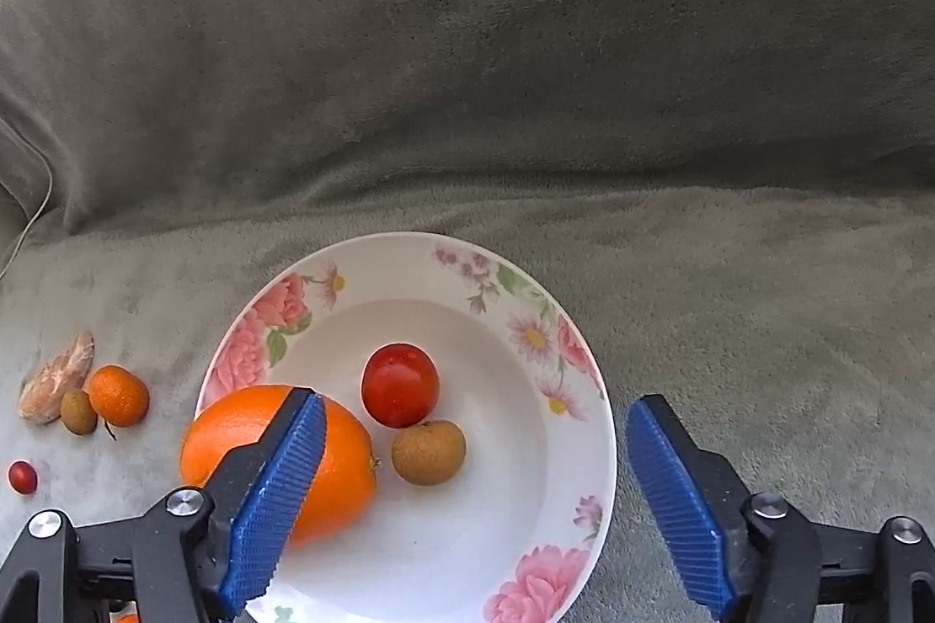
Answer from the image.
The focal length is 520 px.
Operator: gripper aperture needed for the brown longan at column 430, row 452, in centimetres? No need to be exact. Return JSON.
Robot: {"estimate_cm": 3}
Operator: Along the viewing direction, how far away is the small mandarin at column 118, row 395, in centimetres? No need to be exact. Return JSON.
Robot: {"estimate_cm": 23}
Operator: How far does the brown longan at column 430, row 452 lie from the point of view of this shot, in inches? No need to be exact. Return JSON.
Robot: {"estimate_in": 7}
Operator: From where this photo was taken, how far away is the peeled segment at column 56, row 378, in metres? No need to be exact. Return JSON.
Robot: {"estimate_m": 0.26}
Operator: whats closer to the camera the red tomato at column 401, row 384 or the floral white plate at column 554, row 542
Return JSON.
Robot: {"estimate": "floral white plate"}
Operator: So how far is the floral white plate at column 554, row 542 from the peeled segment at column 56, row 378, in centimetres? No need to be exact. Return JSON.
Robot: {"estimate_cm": 33}
